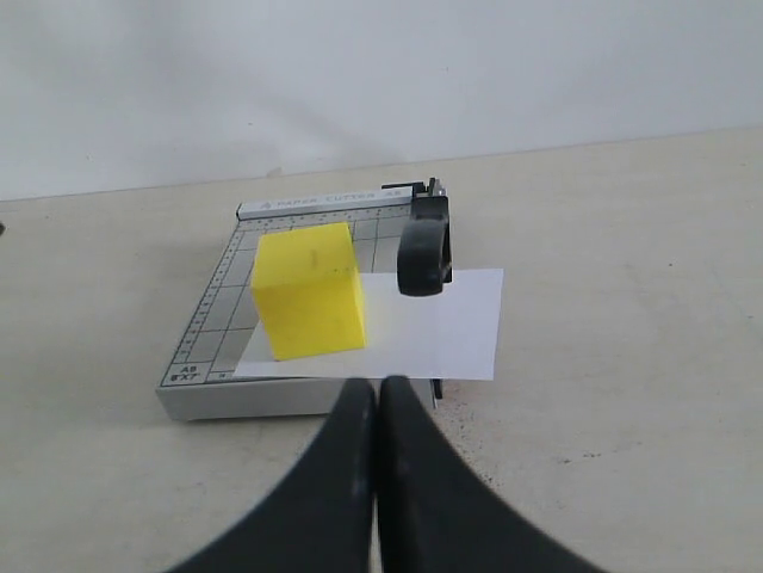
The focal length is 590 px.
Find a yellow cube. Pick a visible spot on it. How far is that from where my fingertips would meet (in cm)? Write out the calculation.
Where the fingertips would meet: pixel (377, 417), depth ≈ 12.0 cm
Yellow cube: pixel (305, 277), depth ≈ 34.6 cm
Ahead = object depth − fingertip depth = 34.6 − 12.0 = 22.6 cm
Right of the fingertips ≈ -4.3 cm
Down from the fingertips ≈ -2.2 cm
Straight-line distance = √(ahead² + right² + down²) = √(22.6² + (-4.3)² + (-2.2)²) = 23.1 cm
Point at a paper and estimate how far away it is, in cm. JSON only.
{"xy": [441, 334], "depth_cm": 37.6}
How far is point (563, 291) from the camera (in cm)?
44.8
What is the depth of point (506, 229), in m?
0.528
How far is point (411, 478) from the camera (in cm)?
8.0
